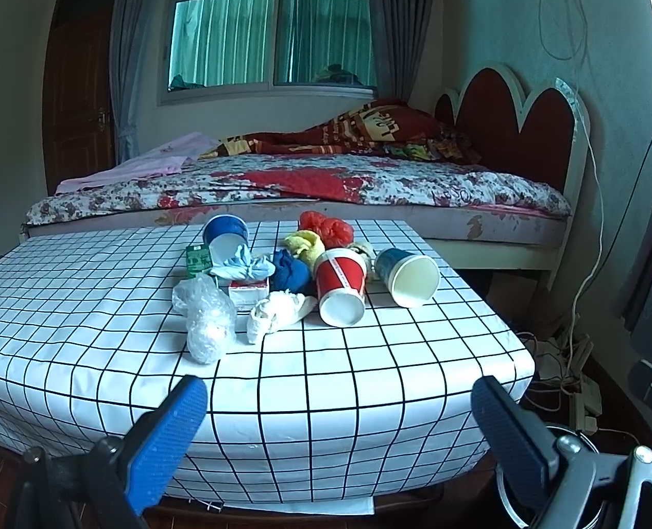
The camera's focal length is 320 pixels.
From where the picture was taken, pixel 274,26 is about 173.0 centimetres away.
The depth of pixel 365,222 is 72.8 centimetres.
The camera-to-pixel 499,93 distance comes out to 121.0 centimetres.
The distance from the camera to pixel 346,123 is 175.7 centimetres.
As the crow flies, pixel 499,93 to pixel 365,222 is 116.5 centimetres.
